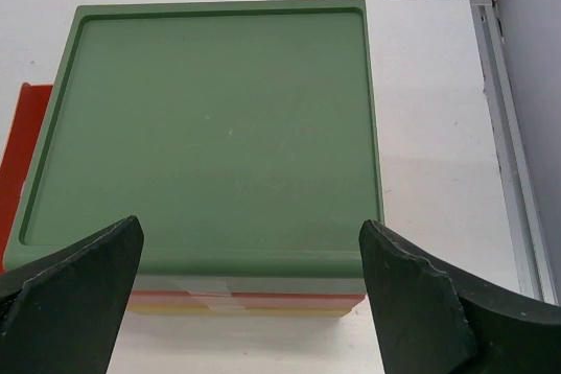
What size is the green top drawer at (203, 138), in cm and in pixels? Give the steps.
Physical size ~ 19.4 cm
Opposite edges: (39, 138), (374, 138)
Size in the image = 374 - 39 = 335 px
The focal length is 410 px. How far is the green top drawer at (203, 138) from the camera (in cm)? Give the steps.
Depth = focal length * physical size / size in the image = 410 * 19.4 / 335 = 23.7 cm
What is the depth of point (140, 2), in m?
0.589
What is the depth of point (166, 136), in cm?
23.9
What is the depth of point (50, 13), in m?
0.591
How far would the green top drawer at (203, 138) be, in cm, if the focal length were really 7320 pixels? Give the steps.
Depth = focal length * physical size / size in the image = 7320 * 19.4 / 335 = 423.9 cm
